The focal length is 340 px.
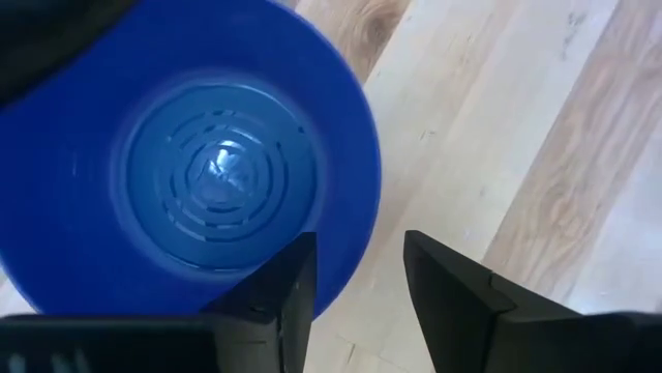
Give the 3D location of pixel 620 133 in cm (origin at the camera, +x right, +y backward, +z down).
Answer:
(14.2, -16.3, -2.8)

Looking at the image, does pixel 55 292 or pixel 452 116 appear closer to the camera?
pixel 55 292

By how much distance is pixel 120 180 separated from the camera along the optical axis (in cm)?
14.1

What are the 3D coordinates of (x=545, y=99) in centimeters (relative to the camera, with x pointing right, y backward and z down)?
(10.3, -16.0, -4.3)

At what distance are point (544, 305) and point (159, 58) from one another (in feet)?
0.484

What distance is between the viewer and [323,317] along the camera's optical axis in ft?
0.503

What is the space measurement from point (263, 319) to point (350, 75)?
7.9 cm

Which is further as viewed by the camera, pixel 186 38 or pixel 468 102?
pixel 468 102

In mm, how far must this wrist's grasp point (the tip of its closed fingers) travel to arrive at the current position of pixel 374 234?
46

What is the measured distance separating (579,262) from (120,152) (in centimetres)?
21.8

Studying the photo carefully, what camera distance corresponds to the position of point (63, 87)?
0.118 meters

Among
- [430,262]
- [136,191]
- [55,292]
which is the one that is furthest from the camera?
[136,191]

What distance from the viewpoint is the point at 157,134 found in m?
0.145

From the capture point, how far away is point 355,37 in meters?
0.153

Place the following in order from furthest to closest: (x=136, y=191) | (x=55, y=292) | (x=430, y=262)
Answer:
(x=136, y=191)
(x=55, y=292)
(x=430, y=262)

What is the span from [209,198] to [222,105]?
0.041 metres

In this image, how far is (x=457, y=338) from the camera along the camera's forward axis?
7.2cm

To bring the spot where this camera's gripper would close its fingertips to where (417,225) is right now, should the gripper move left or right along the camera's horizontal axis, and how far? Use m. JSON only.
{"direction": "right", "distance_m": 0.029}

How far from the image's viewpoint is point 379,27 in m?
0.154

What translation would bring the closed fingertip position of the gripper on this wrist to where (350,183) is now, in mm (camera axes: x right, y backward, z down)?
(-4, -18, -21)

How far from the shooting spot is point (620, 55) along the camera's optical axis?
0.535 ft

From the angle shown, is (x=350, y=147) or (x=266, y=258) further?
(x=266, y=258)

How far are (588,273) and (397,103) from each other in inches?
4.94

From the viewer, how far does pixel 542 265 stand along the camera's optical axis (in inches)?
6.34

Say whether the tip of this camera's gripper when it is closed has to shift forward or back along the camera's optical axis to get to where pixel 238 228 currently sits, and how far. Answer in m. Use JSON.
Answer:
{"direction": "forward", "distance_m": 0.039}

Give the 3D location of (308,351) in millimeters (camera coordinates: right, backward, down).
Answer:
(-11, -153, 74)

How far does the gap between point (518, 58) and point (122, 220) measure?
0.637 feet
